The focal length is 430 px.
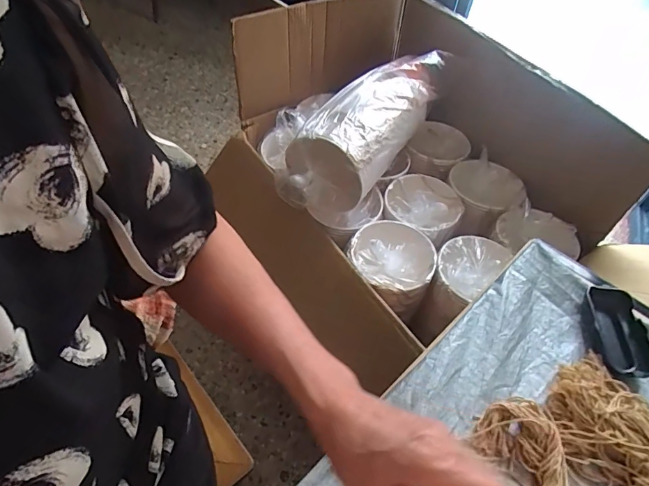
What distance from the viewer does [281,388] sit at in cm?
106.9

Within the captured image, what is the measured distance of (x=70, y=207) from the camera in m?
0.212

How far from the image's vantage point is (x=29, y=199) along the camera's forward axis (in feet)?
0.647

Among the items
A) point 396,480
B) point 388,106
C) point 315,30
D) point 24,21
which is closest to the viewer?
point 24,21

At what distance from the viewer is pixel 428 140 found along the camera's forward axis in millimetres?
1018

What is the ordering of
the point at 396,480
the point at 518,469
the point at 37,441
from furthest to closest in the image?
the point at 518,469, the point at 396,480, the point at 37,441

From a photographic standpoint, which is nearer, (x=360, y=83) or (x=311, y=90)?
(x=360, y=83)

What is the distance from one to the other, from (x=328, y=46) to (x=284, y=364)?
2.875 feet

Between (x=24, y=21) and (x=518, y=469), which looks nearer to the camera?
(x=24, y=21)

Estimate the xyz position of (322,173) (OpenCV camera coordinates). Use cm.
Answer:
(-0.3, -12.4, 77.5)

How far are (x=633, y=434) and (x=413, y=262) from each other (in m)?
0.470

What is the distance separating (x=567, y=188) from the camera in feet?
3.076

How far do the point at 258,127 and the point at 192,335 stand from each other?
21.84 inches

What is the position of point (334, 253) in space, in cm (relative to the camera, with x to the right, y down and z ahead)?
(2.0, 2.0, 81.8)

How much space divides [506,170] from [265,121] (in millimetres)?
584

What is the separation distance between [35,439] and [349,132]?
65.2 centimetres

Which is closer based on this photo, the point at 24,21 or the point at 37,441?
the point at 24,21

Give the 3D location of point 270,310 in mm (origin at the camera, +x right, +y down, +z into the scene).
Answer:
(-46, 58, 370)

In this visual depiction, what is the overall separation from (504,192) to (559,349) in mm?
541

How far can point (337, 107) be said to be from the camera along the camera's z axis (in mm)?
822

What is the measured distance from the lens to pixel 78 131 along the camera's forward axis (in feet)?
0.702

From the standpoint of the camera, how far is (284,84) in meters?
0.995

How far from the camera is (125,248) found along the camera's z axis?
25.9 cm
